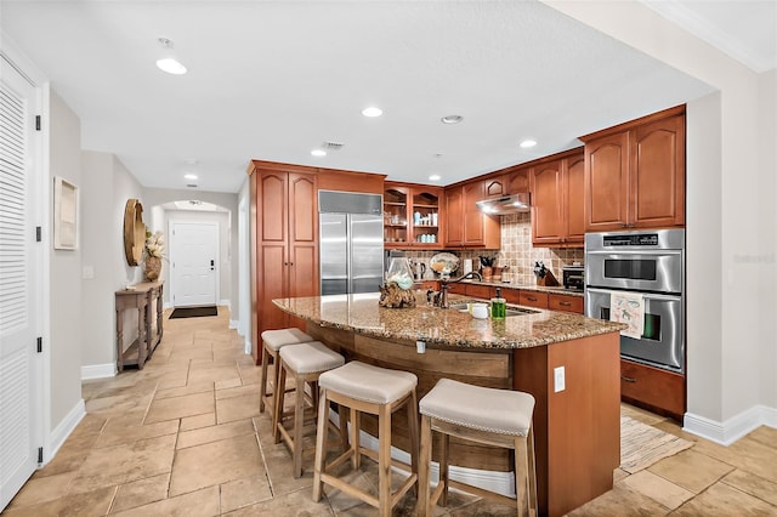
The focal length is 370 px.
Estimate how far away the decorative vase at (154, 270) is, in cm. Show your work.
Edges: (154, 256), (151, 281)
Physical size ≈ 38.3 cm
Size in pixels = √((154 - 151)² + (281 - 256)²) = 25 px
Distance = focal length · physical size / size in pixels = 370 · 38.3 / 25 = 566.8 cm
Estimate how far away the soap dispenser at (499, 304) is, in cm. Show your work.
Edges: (498, 286), (498, 319)
Physical size ≈ 19.2 cm
Size in pixels = 319 - 286 = 33 px
Distance = focal length · physical size / size in pixels = 370 · 19.2 / 33 = 215.3 cm
